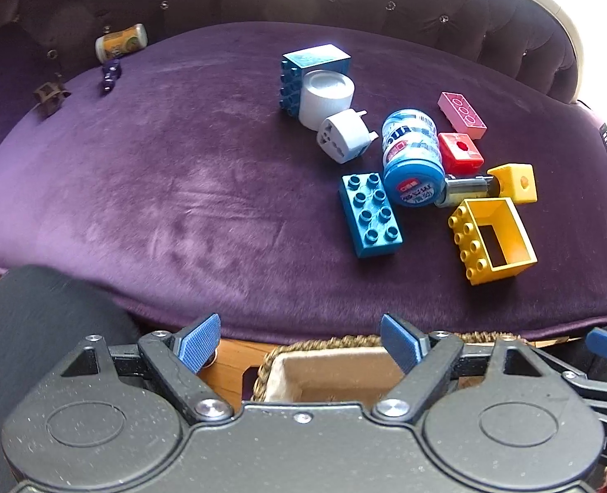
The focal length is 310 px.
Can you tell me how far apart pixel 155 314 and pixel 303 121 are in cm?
20.9

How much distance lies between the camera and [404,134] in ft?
0.724

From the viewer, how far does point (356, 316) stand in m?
0.208

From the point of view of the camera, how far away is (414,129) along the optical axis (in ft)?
0.723

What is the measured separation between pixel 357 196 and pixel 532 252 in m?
0.152

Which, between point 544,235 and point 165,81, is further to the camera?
point 165,81

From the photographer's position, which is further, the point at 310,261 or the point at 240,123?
the point at 240,123

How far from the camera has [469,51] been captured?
41.5cm

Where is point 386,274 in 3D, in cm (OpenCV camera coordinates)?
(6.0, 2.1, 21.7)

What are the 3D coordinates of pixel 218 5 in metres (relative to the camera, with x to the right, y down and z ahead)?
(-0.144, -0.410, 0.388)

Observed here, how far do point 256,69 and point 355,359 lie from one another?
32.5 centimetres

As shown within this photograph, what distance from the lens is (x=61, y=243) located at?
0.204m

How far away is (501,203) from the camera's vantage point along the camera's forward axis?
0.224 m

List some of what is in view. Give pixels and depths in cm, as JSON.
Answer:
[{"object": "pink brick", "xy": [462, 115], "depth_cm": 28.5}, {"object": "white plug adapter", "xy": [344, 136], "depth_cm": 23.1}, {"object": "small yellow-labelled can", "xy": [121, 43], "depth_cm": 34.4}, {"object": "yellow cube", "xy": [513, 182], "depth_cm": 22.0}, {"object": "hollow yellow brick", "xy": [492, 241], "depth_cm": 23.5}, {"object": "hollow blue brick", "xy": [292, 86], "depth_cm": 24.9}]

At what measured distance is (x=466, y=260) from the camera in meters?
0.216

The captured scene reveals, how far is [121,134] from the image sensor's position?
260 mm

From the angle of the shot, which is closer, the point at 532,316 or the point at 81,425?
the point at 81,425

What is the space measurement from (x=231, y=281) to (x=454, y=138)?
22.2 cm
